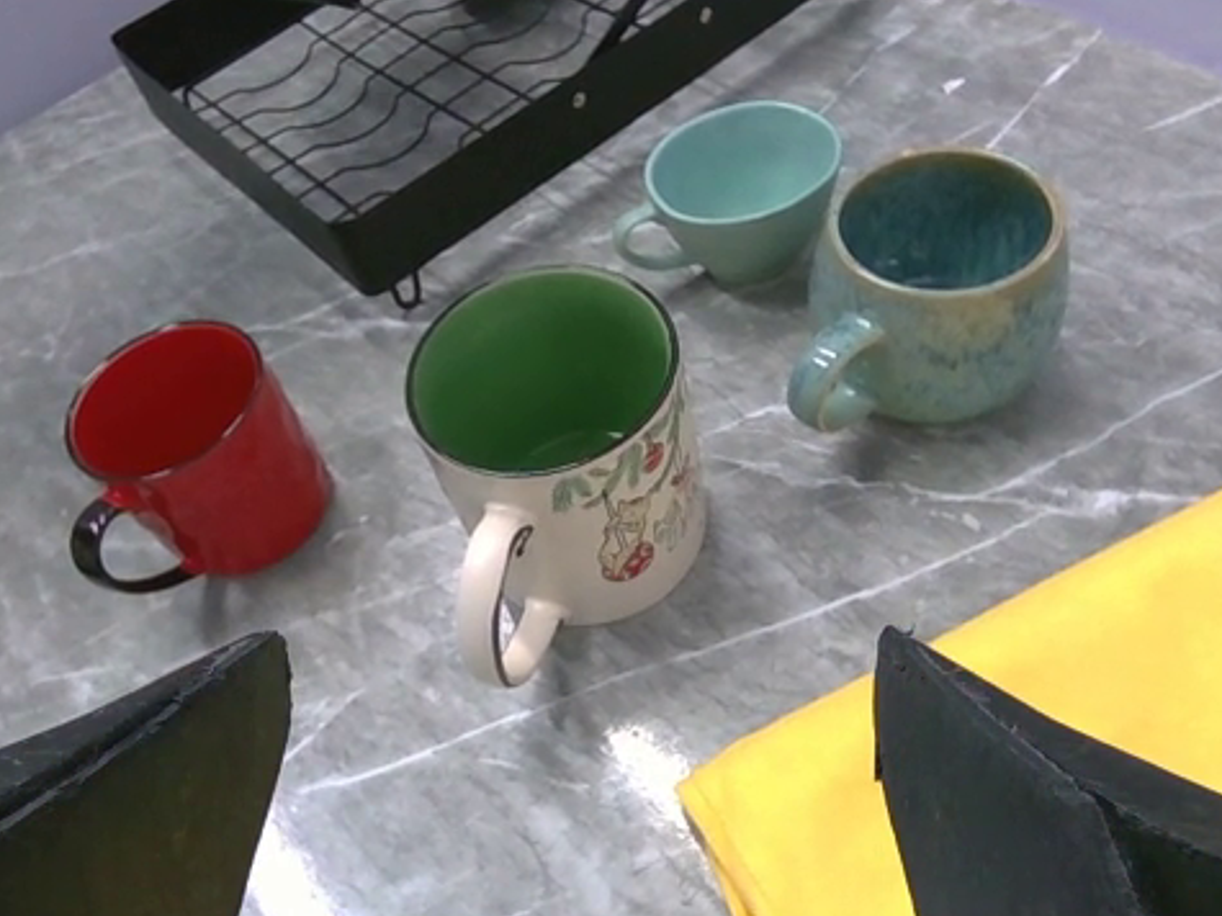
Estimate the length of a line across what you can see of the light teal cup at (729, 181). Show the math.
Actual size ≈ 9.0 cm
Edge pixels: (711, 273), (745, 104)
Size in the image = sqrt((745 - 711)^2 + (273 - 104)^2) = 172 px
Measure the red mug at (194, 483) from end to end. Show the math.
Actual size ≈ 11.0 cm
Edge pixels: (164, 329), (211, 571)
Size in the image = sqrt((211 - 164)^2 + (571 - 329)^2) = 247 px
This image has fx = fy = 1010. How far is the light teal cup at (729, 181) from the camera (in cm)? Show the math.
Depth = focal length * actual size / size in the image = 1010 * 9.0 / 172 = 52.8 cm
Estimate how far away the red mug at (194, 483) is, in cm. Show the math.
Depth = focal length * actual size / size in the image = 1010 * 11.0 / 247 = 45.0 cm
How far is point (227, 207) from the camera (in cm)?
63.5
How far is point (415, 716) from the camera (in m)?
0.419
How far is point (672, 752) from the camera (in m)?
0.392
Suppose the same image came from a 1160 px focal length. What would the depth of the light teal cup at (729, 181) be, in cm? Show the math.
Depth = focal length * actual size / size in the image = 1160 * 9.0 / 172 = 60.7 cm
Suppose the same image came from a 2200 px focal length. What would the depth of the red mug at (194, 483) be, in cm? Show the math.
Depth = focal length * actual size / size in the image = 2200 * 11.0 / 247 = 98.0 cm
